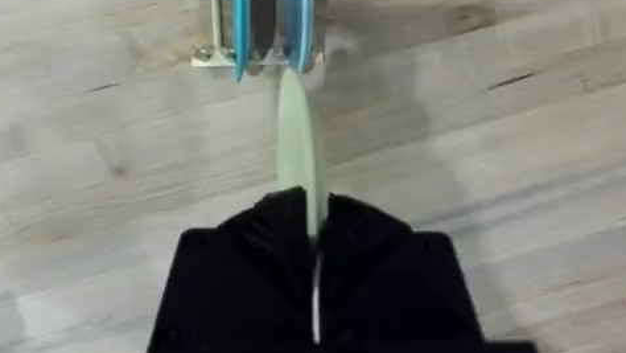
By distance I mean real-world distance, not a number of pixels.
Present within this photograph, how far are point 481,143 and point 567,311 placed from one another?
0.210 m

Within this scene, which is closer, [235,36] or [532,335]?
[235,36]

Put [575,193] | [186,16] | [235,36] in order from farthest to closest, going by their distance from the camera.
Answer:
[575,193]
[186,16]
[235,36]

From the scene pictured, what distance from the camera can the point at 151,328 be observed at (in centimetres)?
51.6

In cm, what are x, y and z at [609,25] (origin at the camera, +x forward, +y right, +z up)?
(47.7, 29.3, 15.0)

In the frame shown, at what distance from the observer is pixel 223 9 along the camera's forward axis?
1.511ft

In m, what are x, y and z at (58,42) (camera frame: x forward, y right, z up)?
(0.467, -0.248, 0.130)

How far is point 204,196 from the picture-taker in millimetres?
494

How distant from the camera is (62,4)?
1.516 feet

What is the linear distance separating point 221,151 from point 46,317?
0.848 ft

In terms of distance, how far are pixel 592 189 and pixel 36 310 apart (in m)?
0.595

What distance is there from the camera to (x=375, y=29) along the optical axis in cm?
47.2

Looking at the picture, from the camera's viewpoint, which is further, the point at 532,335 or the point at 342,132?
the point at 532,335

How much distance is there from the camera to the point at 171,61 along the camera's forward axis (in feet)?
1.549

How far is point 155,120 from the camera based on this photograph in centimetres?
48.1

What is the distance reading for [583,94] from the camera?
0.487 meters

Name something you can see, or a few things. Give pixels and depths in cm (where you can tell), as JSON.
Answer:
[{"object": "dish rack", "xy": [259, 19], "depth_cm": 45.9}, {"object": "table", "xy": [40, 176], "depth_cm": 48.7}, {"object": "pale cream-yellow plate", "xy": [297, 155]}]

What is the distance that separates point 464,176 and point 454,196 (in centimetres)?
2.2
